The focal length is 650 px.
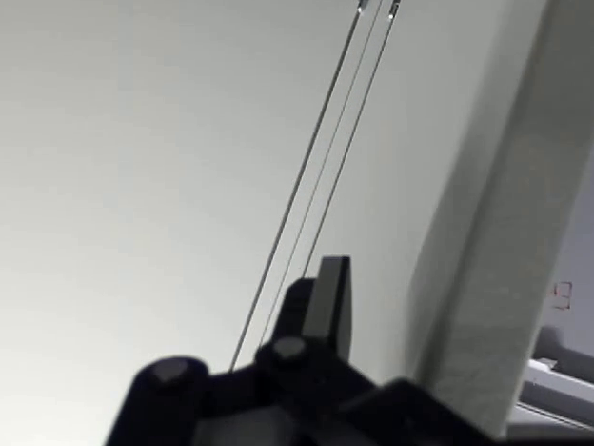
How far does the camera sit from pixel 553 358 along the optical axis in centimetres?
64.7

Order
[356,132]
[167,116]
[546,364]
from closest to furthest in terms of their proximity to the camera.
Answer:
[546,364] < [356,132] < [167,116]

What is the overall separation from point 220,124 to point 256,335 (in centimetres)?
25.7

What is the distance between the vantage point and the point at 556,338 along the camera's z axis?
0.650 metres

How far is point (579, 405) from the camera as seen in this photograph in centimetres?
63.8

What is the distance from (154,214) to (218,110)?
0.148m

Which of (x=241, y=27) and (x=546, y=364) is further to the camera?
(x=241, y=27)

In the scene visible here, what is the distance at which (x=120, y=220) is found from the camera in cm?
83.6

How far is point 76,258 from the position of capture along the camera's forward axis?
848 mm

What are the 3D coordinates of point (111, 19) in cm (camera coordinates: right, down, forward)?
(-23.6, -26.6, 88.8)

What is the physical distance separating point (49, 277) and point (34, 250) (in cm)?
4.3

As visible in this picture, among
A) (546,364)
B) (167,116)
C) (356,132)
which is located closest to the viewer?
(546,364)

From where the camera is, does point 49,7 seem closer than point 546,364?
No

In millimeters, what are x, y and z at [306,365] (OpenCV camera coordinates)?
(2, 24, 113)

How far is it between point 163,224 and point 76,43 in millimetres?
282

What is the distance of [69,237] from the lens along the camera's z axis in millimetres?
857

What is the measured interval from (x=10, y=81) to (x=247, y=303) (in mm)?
455

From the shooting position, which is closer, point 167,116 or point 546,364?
point 546,364

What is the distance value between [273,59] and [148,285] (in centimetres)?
30.8

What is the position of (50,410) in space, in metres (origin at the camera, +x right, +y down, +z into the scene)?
(-0.282, 0.218, 0.826)

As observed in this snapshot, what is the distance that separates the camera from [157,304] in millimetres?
801

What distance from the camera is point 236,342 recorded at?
76.0cm

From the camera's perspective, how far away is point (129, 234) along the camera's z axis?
2.717 ft
